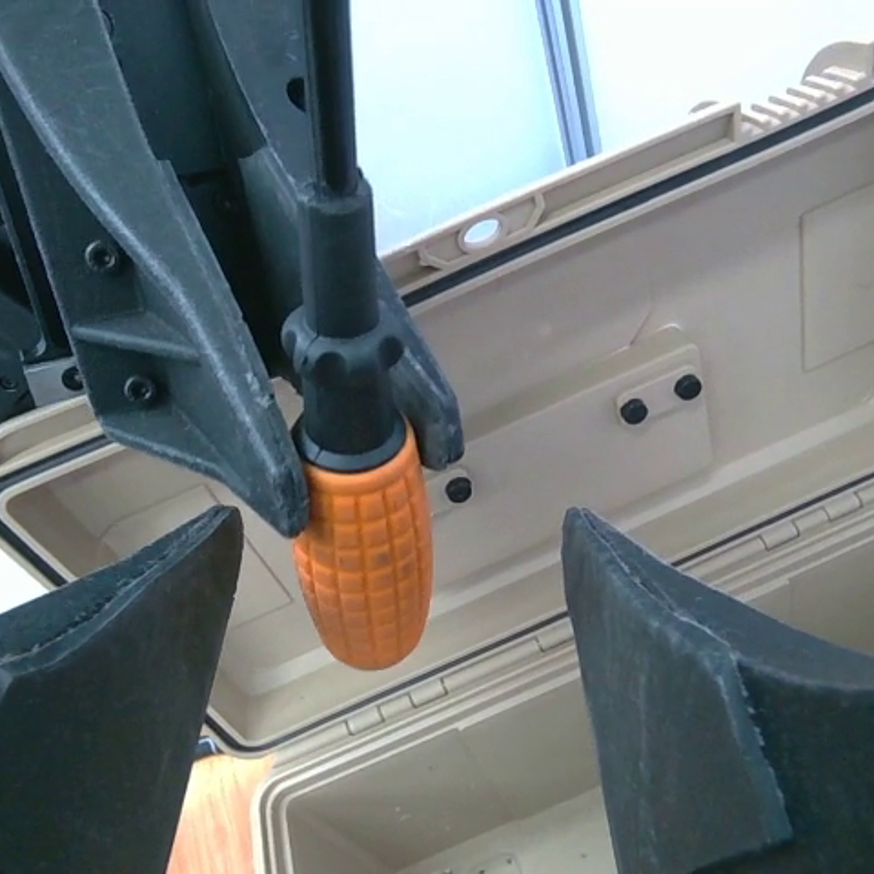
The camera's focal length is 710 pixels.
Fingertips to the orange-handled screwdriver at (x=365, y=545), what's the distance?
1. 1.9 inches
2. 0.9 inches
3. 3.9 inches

2. 0.9 inches

